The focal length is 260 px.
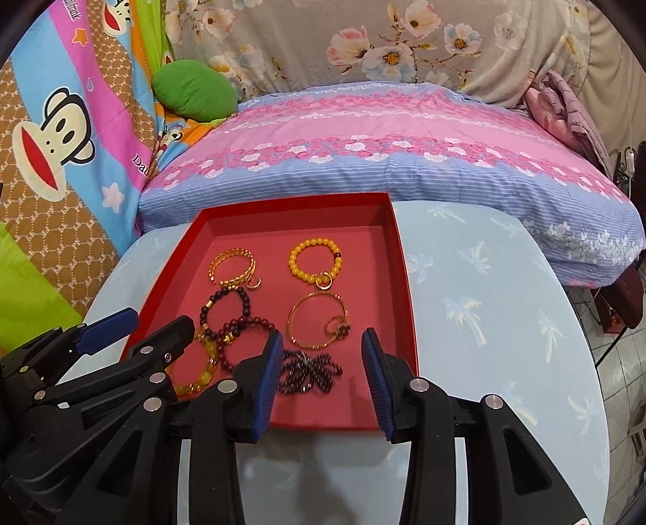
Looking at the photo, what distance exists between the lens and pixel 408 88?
0.79 metres

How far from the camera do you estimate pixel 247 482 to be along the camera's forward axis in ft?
0.43

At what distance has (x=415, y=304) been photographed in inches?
8.91

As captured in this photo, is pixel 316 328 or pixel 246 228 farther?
pixel 246 228

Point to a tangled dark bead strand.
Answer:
(309, 370)

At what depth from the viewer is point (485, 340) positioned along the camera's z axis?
7.37 inches

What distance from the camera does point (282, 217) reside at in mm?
313

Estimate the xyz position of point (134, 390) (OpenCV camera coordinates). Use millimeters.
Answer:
(-68, 45, 65)

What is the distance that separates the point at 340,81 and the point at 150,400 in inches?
46.08

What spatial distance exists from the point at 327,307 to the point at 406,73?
107.5 centimetres

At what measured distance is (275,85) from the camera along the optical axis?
908 mm

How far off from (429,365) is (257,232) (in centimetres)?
26.0

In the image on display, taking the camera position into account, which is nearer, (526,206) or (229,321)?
(229,321)

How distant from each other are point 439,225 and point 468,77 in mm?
989

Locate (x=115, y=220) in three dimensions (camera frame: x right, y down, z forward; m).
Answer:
(-0.384, -0.084, 0.357)

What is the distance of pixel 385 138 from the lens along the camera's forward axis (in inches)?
17.56

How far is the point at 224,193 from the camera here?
403 mm

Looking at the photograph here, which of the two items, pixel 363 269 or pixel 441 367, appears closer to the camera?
pixel 441 367
